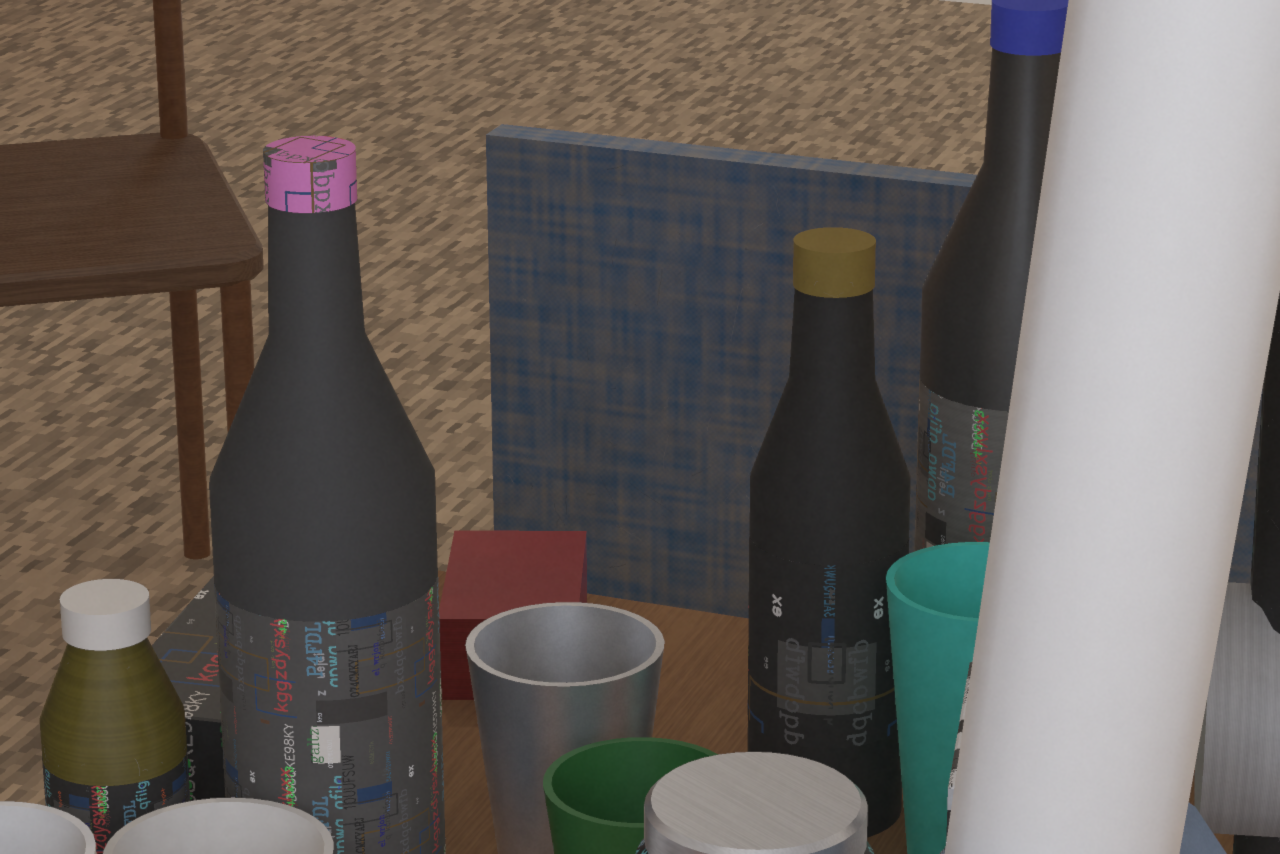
What is the distance between the cup near (555, 711) and the bottle near (327, 544), measured point to point?
Answer:
0.14 m
Is the bottle near (327, 544) in front of the spot at pixel (412, 363), as seen from the camera?
Answer:
yes
Give me the range from the camera to the spot at pixel (338, 77).
Answer:
5.35 m
What's the distance from my viewpoint to the spot at pixel (1121, 411)?
Answer:
0.84 m
